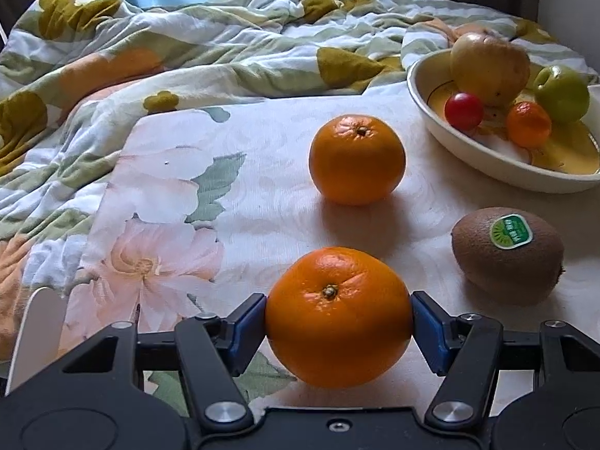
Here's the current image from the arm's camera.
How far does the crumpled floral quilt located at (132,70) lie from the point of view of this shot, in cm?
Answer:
68.9 cm
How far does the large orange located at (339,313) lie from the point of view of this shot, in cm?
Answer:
12.3 cm
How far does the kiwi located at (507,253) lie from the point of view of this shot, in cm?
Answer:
17.1 cm
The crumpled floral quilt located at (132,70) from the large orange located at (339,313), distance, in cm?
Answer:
78.8 cm
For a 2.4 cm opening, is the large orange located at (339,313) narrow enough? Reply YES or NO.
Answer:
NO
